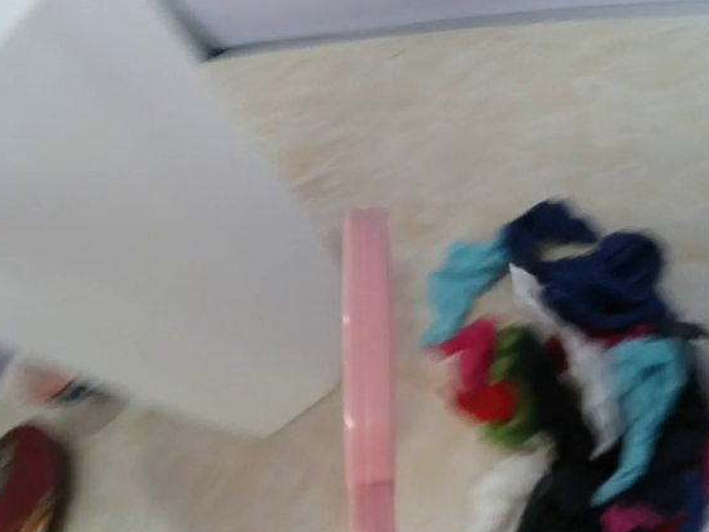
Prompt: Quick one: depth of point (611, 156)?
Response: 0.407m

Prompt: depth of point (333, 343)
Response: 0.412m

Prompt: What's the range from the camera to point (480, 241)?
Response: 0.425m

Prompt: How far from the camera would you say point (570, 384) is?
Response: 0.316m

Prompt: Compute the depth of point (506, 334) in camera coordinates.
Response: 0.348m

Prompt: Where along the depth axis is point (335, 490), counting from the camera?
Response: 0.378m

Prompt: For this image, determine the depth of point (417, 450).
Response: 0.365m

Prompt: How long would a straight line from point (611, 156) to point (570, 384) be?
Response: 0.172m

